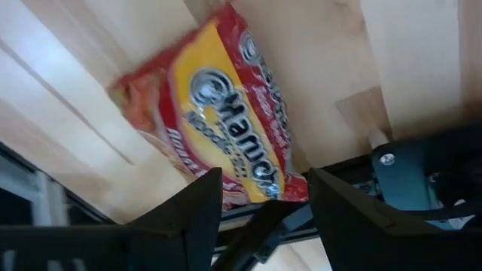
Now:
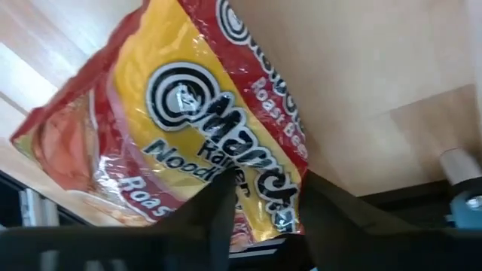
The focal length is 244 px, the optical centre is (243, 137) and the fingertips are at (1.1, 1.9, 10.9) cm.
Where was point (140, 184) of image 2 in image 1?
[178, 136]
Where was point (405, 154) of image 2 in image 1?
[347, 134]
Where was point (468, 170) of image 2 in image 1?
[381, 139]
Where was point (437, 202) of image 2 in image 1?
[364, 166]
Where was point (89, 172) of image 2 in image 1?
[151, 120]
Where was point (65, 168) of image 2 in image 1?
[138, 115]
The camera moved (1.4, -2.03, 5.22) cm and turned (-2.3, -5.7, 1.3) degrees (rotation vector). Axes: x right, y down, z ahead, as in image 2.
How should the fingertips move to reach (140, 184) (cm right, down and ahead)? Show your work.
Match in image 1: (178, 136)
Lens distortion: small
Corrected for the turn = (178, 136) rotated by (2.3, 5.7, -1.3) degrees = (203, 127)
Parallax in x = 203 − 140 = 63 px
Pixels from centre = 203 − 243 = -40 px
Depth = (focal length × move right − pixels from centre × move ahead) ÷ parallax = (244 × 1.4 − (-40) × 5.22) ÷ 63 = (341.6 − (-208.8)) ÷ 63 = 550.4 ÷ 63 = 8.7 cm
Right of the camera = (x − centre x) × depth ÷ focal length = (140 − 243) × 8.7 ÷ 244 = -3.7 cm
Down from the camera = (y − centre y) × depth ÷ focal length = (184 − 137) × 8.7 ÷ 244 = 1.7 cm
Offset = (right, down, depth) − fingertips = (-3.7, 1.7, 8.7) − (1.1, 1.9, 10.9) = (-4.8, -0.2, -2.2) cm
Is that point where the fingertips would close? maybe
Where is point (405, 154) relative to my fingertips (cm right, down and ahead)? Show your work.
Match in image 1: (347, 134)
Lens distortion: small
Corrected for the turn = (347, 134) rotated by (2.3, 5.7, -1.3) degrees = (377, 121)
Parallax in y = 121 − 154 = -33 px
Pixels from centre = 121 − 137 = -16 px
Depth = (focal length × move down − pixels from centre × move ahead) ÷ parallax = (244 × (-2.03) − (-16) × 5.22) ÷ (-33) = (-495.32 − (-83.52)) ÷ (-33) = -411.8 ÷ (-33) = 12.5 cm
Right of the camera = (x − centre x) × depth ÷ focal length = (405 − 243) × 12.5 ÷ 244 = 8.3 cm
Down from the camera = (y − centre y) × depth ÷ focal length = (154 − 137) × 12.5 ÷ 244 = 0.9 cm
Offset = (right, down, depth) − fingertips = (8.3, 0.9, 12.5) − (1.1, 1.9, 10.9) = (7.2, -1.0, 1.6) cm
Is that point where the fingertips would close? no
